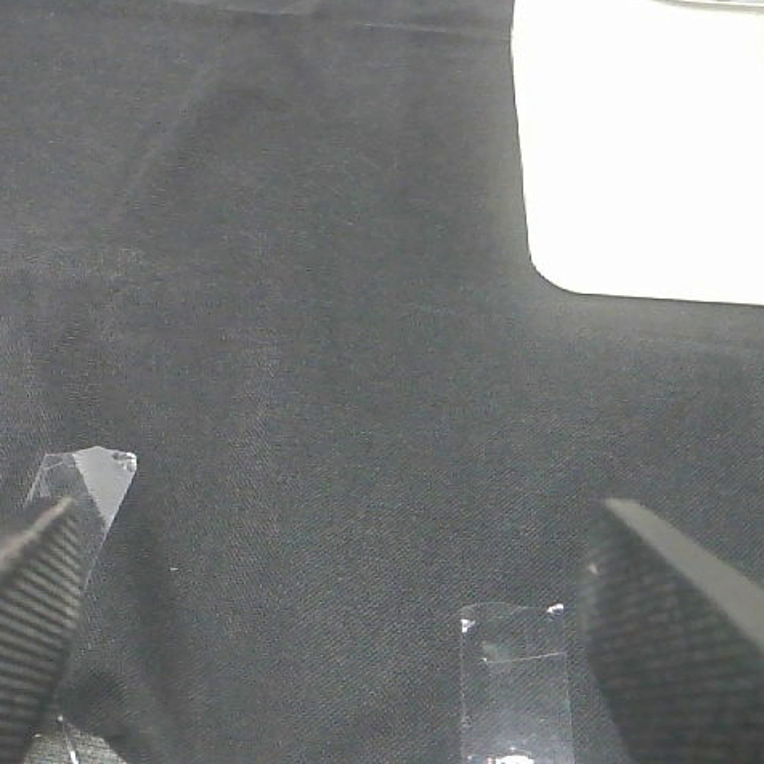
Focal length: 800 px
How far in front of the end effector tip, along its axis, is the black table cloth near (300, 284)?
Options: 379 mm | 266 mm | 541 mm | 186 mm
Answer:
379 mm
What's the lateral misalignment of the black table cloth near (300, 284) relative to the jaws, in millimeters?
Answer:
Left: 12 mm.
